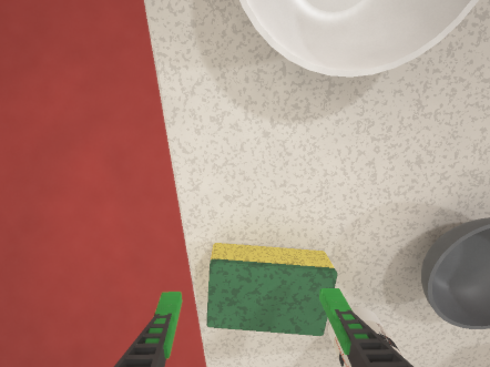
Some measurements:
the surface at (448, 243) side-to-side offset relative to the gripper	Right 13 centimeters.
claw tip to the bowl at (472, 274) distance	19 centimeters.
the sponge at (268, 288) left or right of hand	Right.
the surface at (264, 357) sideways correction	Right 2 centimeters.
